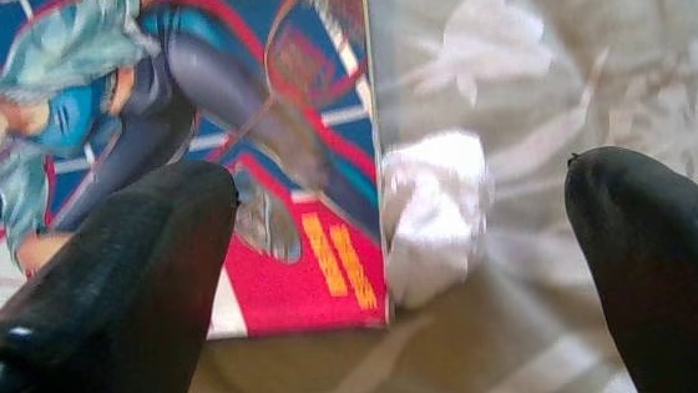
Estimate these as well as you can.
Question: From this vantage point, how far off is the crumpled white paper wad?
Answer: 0.157 m

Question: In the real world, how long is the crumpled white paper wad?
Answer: 0.052 m

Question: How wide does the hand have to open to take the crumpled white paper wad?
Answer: 0.032 m

